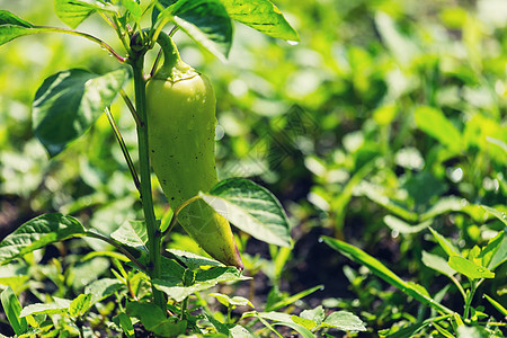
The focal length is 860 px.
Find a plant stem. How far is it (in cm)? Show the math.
Pixel: (147, 177)
Endpoints: (135, 55), (158, 305)
Apparent size = √((158 − 135)² + (305 − 55)²) = 251 px
Physical size ≈ 15.2 cm
Distance = focal length × physical size / apparent size = 860 × 15.2 / 251 = 52.1 cm
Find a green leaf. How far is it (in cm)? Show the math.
Pixel: (383, 273)
Endpoints: (322, 237), (451, 312)
Apparent size = √((451 − 322)² + (312 − 237)²) = 149 px
Physical size ≈ 10.5 cm
Distance = focal length × physical size / apparent size = 860 × 10.5 / 149 = 60.6 cm
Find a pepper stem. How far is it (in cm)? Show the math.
Pixel: (168, 55)
Endpoints: (165, 33), (169, 77)
Apparent size = √((169 − 165)² + (77 − 33)²) = 44 px
Physical size ≈ 2.7 cm
Distance = focal length × physical size / apparent size = 860 × 2.7 / 44 = 52.8 cm
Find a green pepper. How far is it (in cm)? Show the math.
Pixel: (187, 150)
Endpoints: (162, 33), (219, 260)
Apparent size = √((219 − 162)² + (260 − 33)²) = 234 px
Physical size ≈ 14.1 cm
Distance = focal length × physical size / apparent size = 860 × 14.1 / 234 = 51.8 cm
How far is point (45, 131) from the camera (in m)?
0.438
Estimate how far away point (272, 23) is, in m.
0.497
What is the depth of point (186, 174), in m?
0.523
